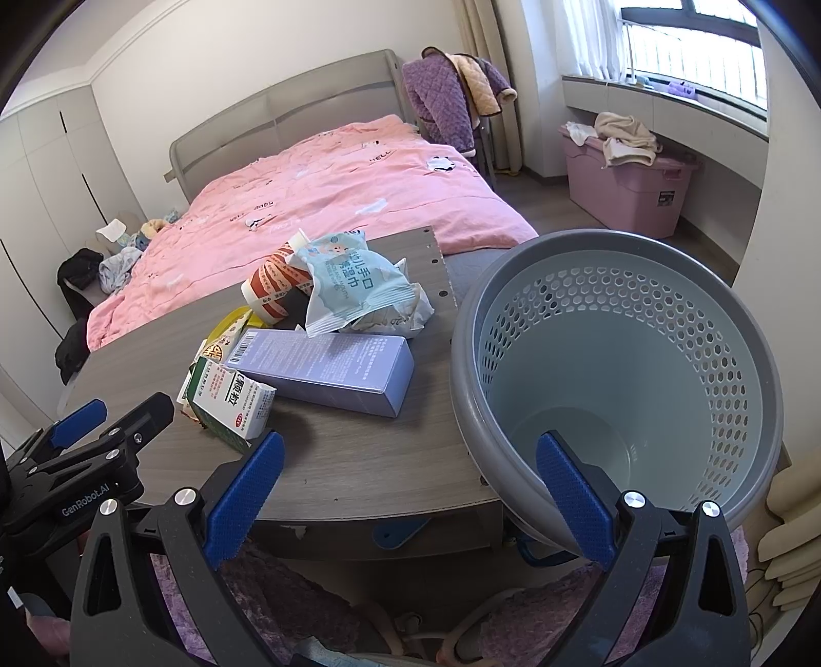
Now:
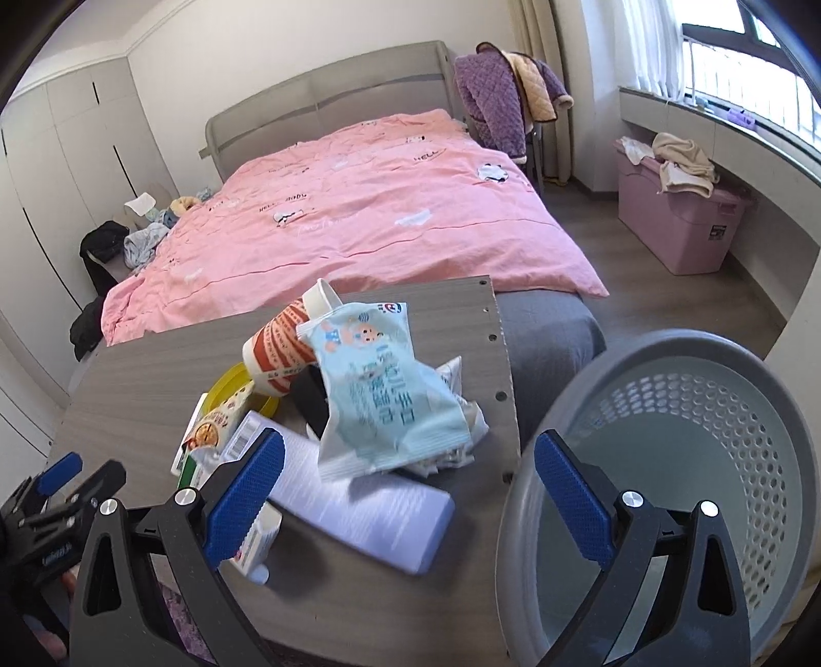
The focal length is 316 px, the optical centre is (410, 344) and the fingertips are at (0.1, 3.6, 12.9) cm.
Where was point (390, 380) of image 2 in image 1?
[354, 262]
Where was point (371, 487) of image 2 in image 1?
[345, 345]
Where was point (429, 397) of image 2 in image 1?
[382, 270]
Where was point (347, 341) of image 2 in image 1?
[323, 252]
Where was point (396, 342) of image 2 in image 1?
[358, 248]
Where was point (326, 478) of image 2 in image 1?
[312, 335]
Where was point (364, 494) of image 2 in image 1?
[341, 350]
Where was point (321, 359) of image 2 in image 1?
[306, 259]
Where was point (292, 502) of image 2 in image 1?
[285, 371]
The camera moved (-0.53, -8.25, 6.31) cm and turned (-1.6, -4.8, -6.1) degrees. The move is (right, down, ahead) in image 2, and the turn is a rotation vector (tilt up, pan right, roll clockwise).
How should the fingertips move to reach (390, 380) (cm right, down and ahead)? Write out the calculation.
Match in image 1: (354, 262)
Lens distortion: small
Corrected for the turn = (354, 262) rotated by (1.6, 4.8, 6.1) degrees = (390, 249)
Parallax in y = 249 − 380 = -131 px
Pixels from centre = 249 − 344 = -95 px
Depth = (focal length × move down − pixels from centre × move ahead) / parallax = (316 × (-8.25) − (-95) × 6.31) / (-131) = (-2607 − (-599.45)) / (-131) = -2007.55 / (-131) = 15.3 cm
Right of the camera = (x − centre x) × depth / focal length = (390 − 410) × 15.3 / 316 = -1.0 cm
Down from the camera = (y − centre y) × depth / focal length = (380 − 344) × 15.3 / 316 = 1.7 cm
Offset = (right, down, depth) − fingertips = (-1.0, 1.7, 15.3) − (0.1, 3.6, 12.9) = (-1.1, -1.9, 2.4) cm
Between the fingers? no
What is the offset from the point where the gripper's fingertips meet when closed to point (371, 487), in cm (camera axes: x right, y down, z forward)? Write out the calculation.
Match in image 1: (345, 345)
Lens distortion: too large to triangulate
Depth ≈ 14.9 cm
Right of the camera ≈ -2.0 cm
Down from the camera ≈ 7.4 cm
Offset = (right, down, depth) − fingertips = (-2.0, 7.4, 14.9) − (0.1, 3.6, 12.9) = (-2.1, 3.8, 2.0) cm
Between the fingers? no
